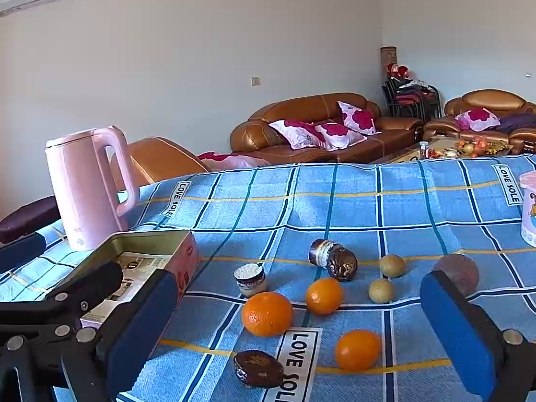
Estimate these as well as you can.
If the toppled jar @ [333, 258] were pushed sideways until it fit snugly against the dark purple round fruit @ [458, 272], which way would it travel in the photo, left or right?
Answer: right
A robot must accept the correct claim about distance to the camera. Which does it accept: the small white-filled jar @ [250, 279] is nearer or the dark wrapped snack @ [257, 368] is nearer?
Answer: the dark wrapped snack is nearer
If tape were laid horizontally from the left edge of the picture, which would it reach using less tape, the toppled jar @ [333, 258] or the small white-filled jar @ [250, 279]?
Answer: the small white-filled jar
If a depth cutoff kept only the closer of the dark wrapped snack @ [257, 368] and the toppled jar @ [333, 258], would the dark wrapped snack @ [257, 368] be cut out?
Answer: no
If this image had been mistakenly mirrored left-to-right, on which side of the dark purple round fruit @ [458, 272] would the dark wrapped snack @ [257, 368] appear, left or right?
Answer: right
